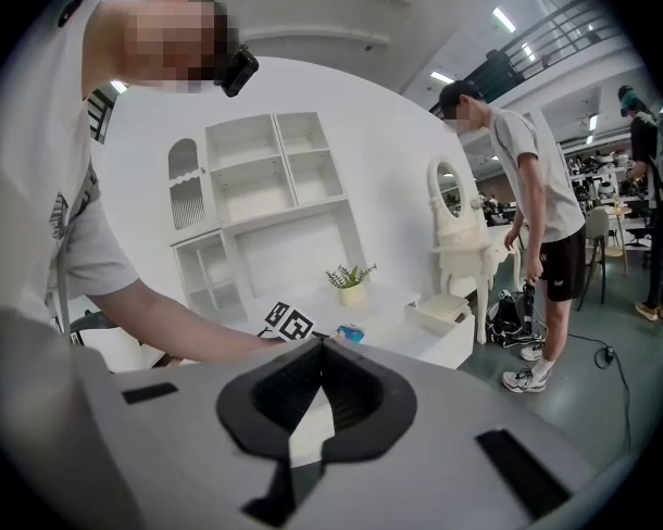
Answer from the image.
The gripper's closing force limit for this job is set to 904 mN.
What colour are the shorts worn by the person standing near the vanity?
The shorts are black.
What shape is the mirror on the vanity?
The mirror is oval.
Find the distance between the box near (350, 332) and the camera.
40.6cm
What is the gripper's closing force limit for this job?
904 mN
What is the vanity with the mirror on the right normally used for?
It is normally used for sitting at while grooming or putting on makeup.
